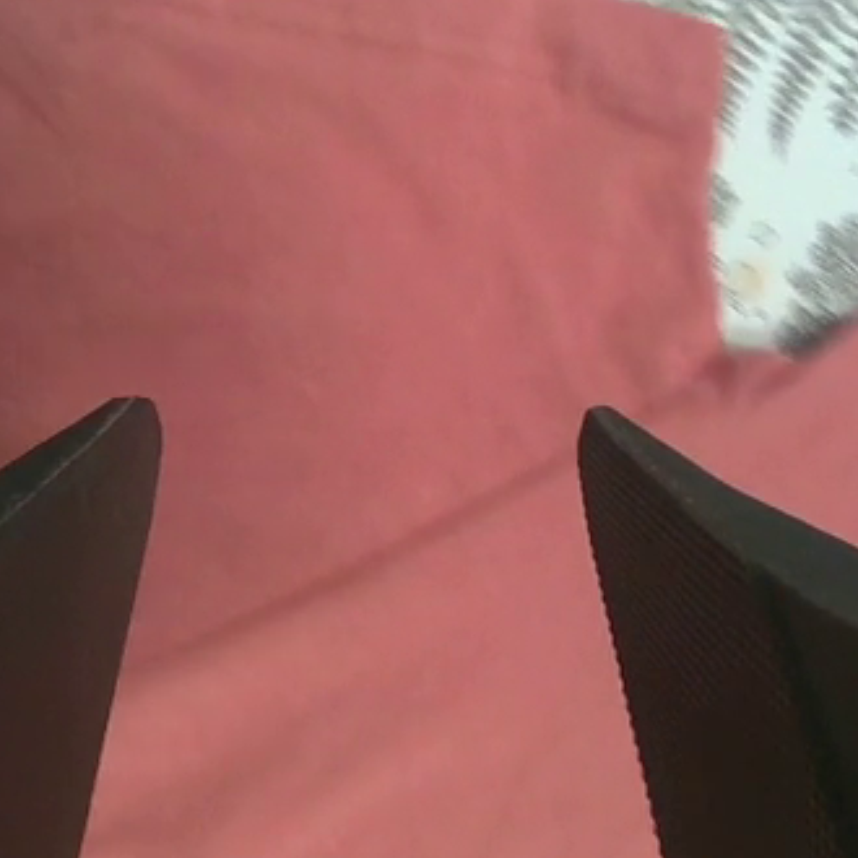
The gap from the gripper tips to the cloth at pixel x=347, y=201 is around 9.3 cm.
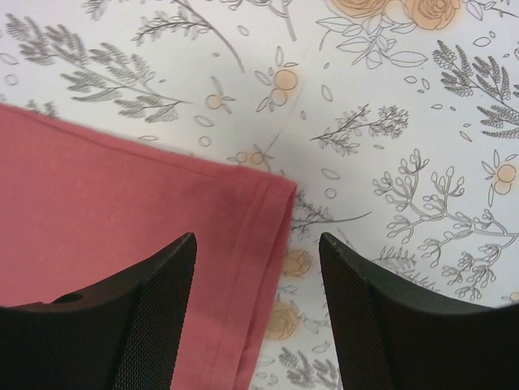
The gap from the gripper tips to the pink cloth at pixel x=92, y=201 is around 10.9 cm.
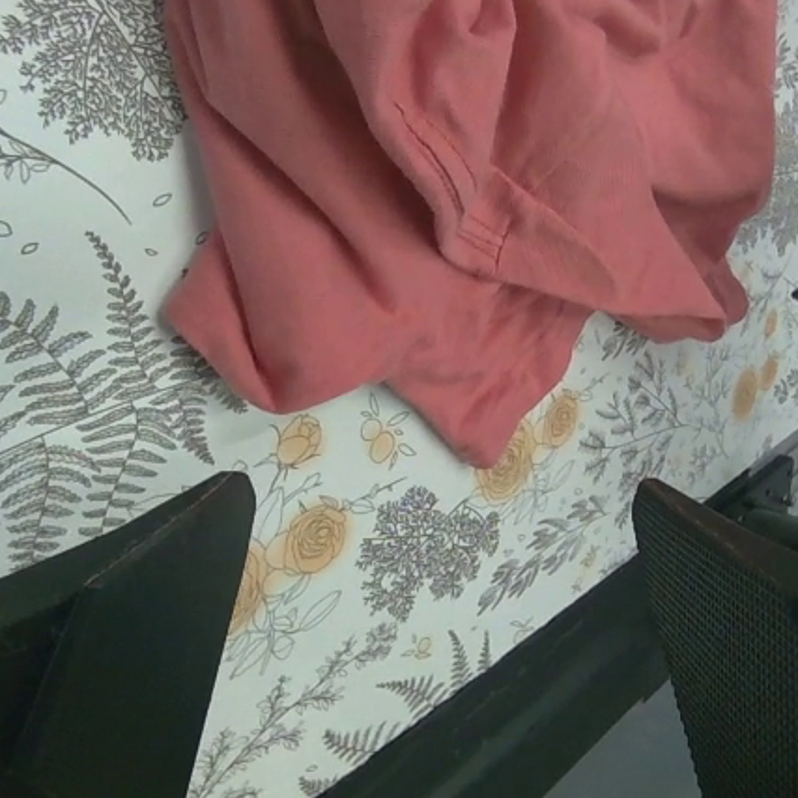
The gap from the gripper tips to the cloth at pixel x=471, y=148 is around 10.0 cm.
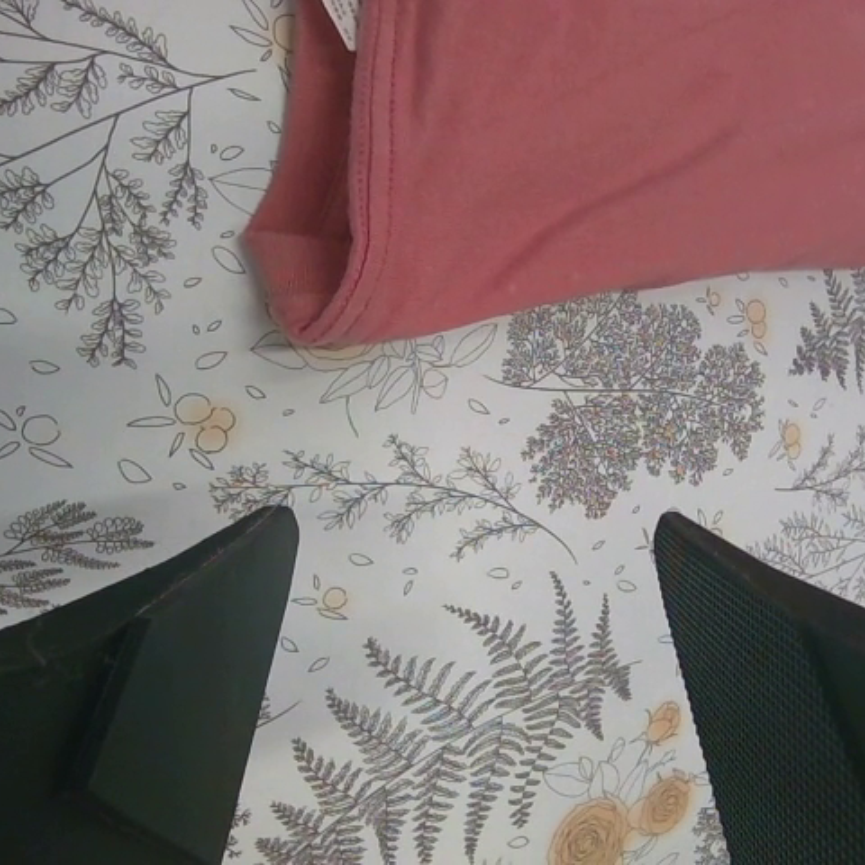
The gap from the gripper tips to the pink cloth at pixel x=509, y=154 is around 12.2 cm.
